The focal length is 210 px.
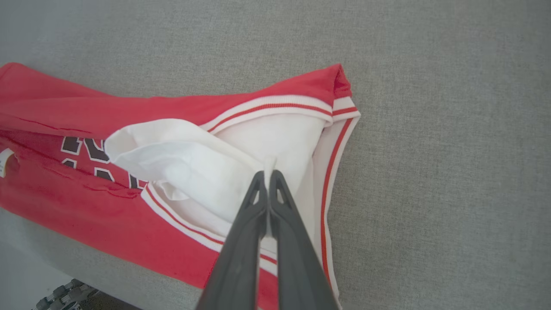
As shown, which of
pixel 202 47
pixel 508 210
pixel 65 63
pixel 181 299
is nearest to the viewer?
pixel 508 210

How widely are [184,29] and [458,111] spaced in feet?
0.885

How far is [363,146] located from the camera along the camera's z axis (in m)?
0.171

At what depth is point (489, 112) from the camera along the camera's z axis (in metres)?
0.160

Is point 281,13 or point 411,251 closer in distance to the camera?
point 411,251

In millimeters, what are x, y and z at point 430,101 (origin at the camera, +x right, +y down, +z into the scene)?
(125, -56, 168)

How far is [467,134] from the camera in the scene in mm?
160

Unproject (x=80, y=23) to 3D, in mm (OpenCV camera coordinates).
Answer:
(-251, -189, 253)

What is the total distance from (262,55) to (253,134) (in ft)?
0.311

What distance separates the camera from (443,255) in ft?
0.499

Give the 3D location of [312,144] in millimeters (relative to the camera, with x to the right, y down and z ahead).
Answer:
(24, -18, 143)

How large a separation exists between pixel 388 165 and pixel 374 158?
0.038 feet

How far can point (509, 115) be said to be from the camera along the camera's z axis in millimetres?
157

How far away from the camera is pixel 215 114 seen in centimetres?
17.0

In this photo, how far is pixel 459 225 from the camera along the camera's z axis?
0.500 feet

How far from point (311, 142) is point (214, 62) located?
137 mm

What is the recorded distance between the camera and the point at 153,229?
0.616 feet

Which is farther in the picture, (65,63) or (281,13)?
(65,63)

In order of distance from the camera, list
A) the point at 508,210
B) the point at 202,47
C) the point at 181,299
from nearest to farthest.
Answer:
the point at 508,210, the point at 181,299, the point at 202,47

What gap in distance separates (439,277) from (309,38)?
225 mm

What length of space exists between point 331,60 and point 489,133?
0.455 feet

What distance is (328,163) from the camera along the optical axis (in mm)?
167

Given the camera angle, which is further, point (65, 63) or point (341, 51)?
point (65, 63)
